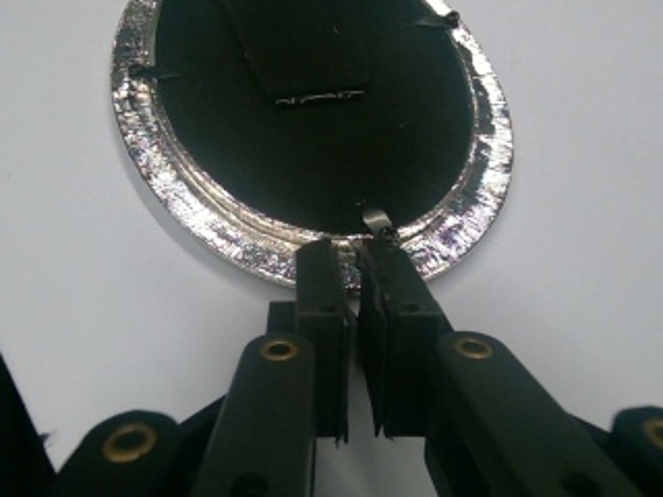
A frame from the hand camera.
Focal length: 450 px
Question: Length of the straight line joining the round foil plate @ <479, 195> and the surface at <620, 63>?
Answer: 11.3 cm or so.

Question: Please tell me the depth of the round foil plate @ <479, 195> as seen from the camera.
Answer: I'd estimate 12.1 cm.

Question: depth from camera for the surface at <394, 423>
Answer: Estimated at 7.5 cm.

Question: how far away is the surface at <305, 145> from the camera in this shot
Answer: It's roughly 12.1 cm from the lens.

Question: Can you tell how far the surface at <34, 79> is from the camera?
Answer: Estimated at 14.4 cm.

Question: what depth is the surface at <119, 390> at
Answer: About 9.9 cm from the camera.

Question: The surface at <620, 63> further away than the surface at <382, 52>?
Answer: yep

